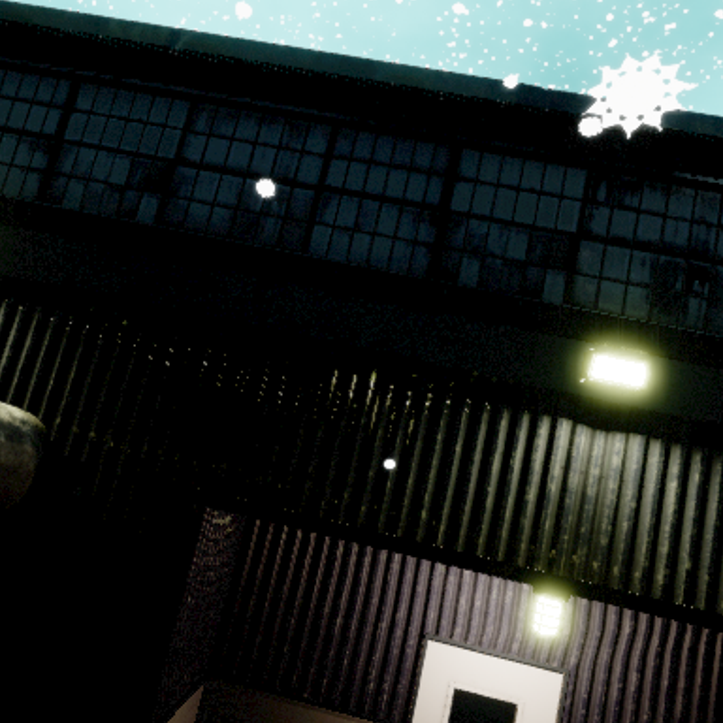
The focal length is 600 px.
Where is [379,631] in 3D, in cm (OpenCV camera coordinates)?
(19, 305, 655)

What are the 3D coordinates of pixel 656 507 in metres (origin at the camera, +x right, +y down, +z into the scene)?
(2.39, 1.21, 5.01)

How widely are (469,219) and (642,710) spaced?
17.9 feet

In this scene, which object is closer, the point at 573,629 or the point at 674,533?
the point at 674,533

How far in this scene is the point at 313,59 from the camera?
595 cm

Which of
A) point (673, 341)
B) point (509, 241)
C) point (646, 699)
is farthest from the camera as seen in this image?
point (646, 699)

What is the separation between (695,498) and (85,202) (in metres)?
6.09

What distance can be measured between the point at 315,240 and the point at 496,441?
2.48 meters

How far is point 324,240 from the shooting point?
5.78m

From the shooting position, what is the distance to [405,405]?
17.1 feet

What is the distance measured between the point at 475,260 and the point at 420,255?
1.64 feet

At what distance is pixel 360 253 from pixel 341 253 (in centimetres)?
18

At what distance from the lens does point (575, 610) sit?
665 centimetres

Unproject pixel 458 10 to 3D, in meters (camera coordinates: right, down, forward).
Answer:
(1.05, -3.86, 7.19)

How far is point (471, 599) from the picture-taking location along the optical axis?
6661 mm

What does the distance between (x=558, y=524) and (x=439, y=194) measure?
3168 mm

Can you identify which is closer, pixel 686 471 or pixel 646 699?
pixel 686 471

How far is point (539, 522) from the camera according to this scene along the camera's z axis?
496 cm

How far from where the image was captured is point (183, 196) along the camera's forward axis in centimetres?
589

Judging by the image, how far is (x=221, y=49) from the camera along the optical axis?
599cm

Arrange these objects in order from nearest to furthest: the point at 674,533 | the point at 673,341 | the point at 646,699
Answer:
1. the point at 674,533
2. the point at 673,341
3. the point at 646,699

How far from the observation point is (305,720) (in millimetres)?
6286

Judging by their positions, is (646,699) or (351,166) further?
(646,699)
